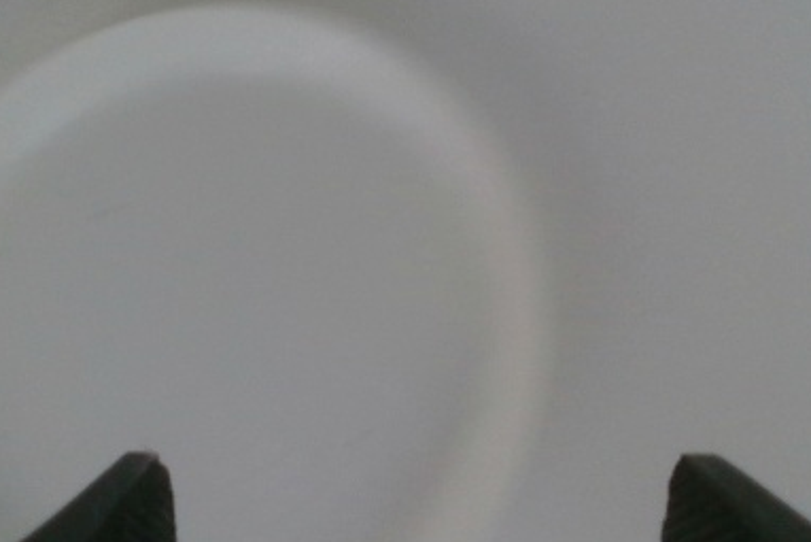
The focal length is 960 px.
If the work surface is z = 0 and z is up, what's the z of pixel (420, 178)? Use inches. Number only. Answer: 0.0
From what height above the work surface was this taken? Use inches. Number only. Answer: 10.4
